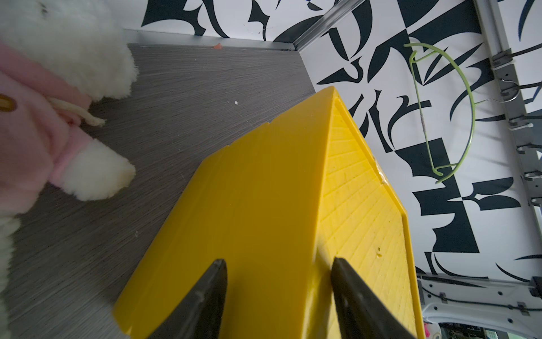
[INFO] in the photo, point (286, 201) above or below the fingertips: above
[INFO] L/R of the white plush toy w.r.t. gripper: left
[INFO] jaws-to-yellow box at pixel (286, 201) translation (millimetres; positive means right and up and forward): 6, 20, 25
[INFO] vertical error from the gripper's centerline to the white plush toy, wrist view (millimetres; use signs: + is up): 87
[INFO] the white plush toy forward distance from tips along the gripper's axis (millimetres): 99
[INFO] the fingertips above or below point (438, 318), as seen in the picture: above
